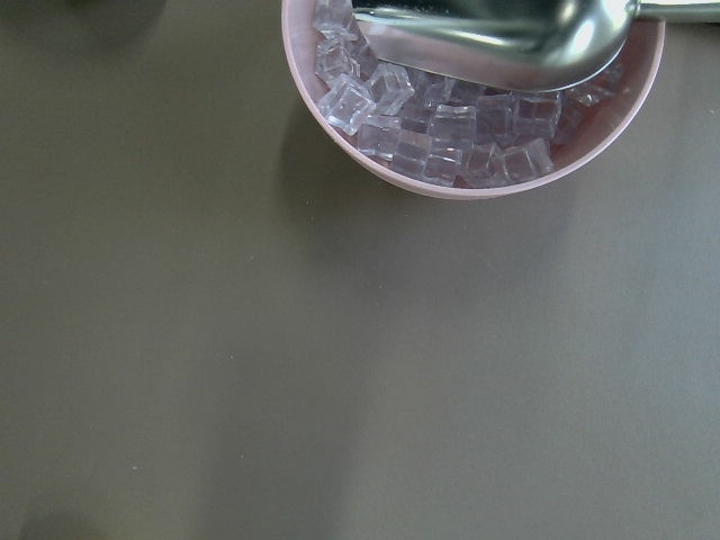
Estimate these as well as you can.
More than 0.2 m between the camera and pixel (375, 188)?
=> Yes.
Camera distance of pixel (458, 341), in metres? Roughly is fine.
=> About 0.35 m.
Is pixel (307, 56) less than 0.6 m away from where the picture was taken?
=> Yes.
Taking 0.1 m as the threshold, is pixel (695, 307) beyond it from the camera?
=> Yes.
